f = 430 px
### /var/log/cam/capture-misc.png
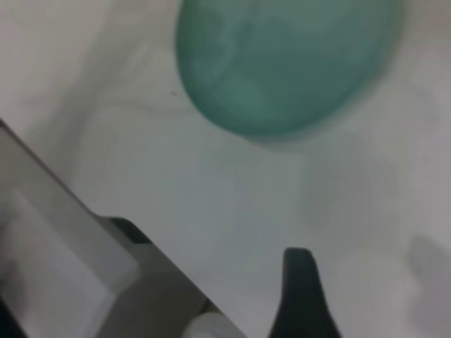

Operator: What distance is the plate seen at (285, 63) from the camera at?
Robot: 0.367 m
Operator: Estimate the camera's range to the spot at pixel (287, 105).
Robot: 0.361 m
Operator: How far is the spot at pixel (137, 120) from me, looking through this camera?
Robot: 0.452 m
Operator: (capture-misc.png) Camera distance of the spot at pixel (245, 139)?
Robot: 0.379 m
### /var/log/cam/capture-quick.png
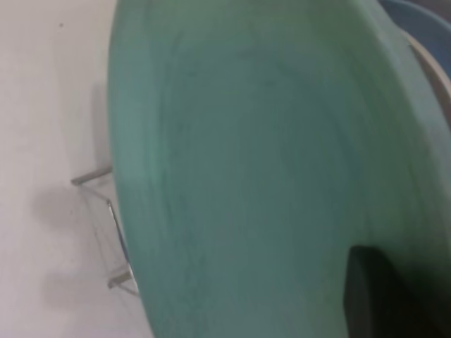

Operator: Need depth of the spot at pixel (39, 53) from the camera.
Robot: 0.332 m
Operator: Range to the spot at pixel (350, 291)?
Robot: 0.122 m
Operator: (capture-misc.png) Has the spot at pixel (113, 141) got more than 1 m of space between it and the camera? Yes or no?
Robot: No
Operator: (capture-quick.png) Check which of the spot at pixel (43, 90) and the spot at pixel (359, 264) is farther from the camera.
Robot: The spot at pixel (43, 90)
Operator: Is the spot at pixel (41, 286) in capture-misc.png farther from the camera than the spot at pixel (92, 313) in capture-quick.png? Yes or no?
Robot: Yes
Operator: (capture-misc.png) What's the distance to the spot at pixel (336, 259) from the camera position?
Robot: 0.323 m
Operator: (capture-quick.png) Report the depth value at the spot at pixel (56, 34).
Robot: 0.337 m
